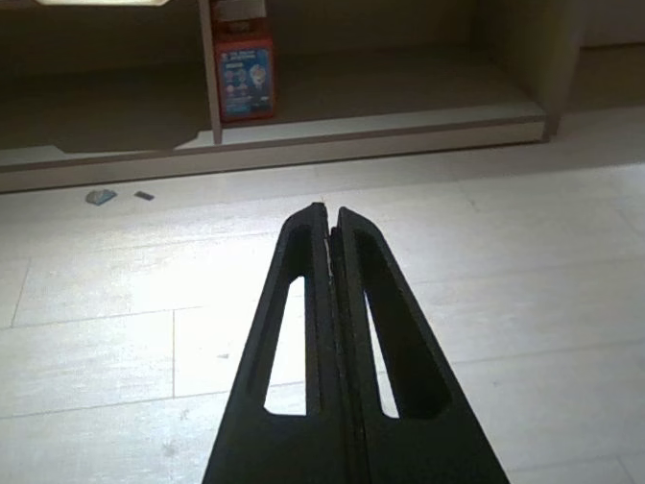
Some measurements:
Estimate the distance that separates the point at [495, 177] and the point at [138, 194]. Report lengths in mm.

796 mm

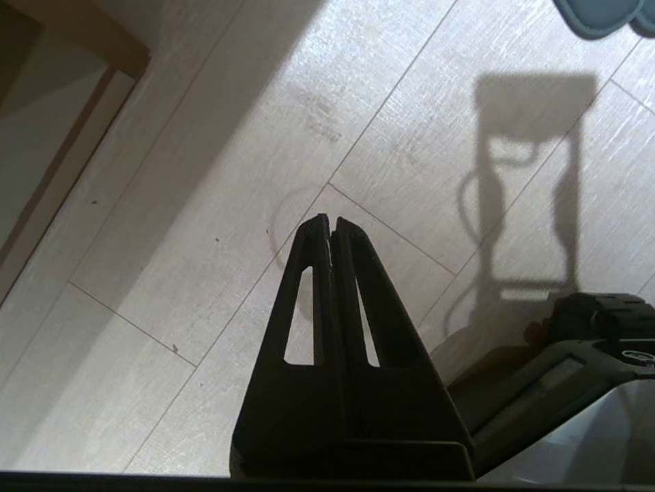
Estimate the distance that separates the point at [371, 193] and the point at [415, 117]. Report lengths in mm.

101 mm

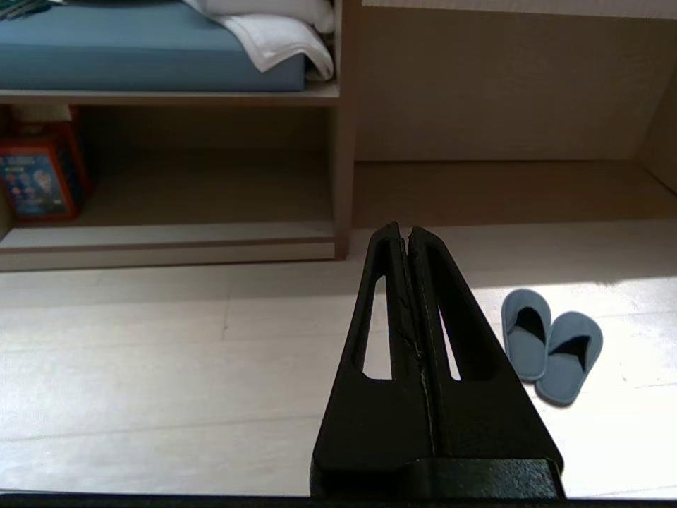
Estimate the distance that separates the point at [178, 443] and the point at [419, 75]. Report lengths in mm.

1196 mm

